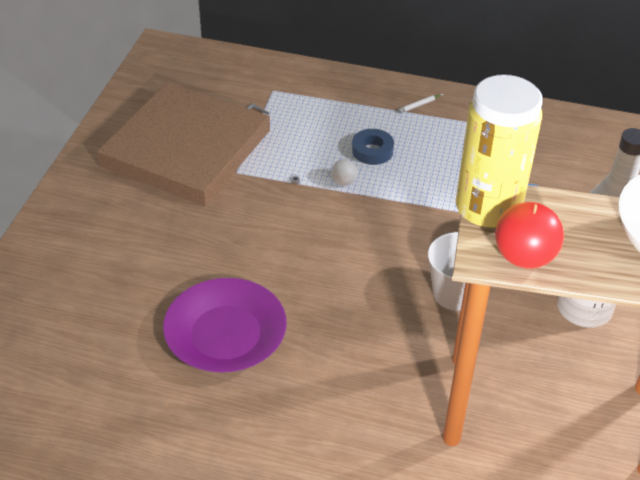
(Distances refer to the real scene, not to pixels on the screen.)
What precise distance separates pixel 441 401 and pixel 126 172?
607 mm

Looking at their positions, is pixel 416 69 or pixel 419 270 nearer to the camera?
pixel 419 270

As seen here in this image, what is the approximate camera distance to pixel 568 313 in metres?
1.415

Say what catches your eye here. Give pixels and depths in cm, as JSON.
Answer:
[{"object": "plate", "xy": [225, 325], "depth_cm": 140.3}, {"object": "jar", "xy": [498, 148], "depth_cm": 102.9}]

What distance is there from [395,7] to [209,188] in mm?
695

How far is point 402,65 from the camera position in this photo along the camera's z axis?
7.033 feet

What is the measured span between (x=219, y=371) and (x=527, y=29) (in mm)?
1028

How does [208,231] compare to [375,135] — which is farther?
[375,135]

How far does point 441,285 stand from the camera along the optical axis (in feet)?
4.589

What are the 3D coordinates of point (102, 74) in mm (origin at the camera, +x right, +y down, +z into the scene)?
(-636, -484, 3085)

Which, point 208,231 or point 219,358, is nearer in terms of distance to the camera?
point 219,358

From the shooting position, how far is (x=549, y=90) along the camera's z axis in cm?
209.0

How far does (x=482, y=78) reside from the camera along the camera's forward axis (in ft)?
6.933

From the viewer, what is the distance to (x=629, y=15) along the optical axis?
6.334ft

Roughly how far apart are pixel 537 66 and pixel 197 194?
83.2 cm

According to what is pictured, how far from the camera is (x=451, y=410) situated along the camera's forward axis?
1.234 m

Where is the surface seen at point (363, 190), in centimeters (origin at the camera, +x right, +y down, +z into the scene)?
(6.6, -7.5, 159.6)

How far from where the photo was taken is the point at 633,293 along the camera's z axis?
1051mm
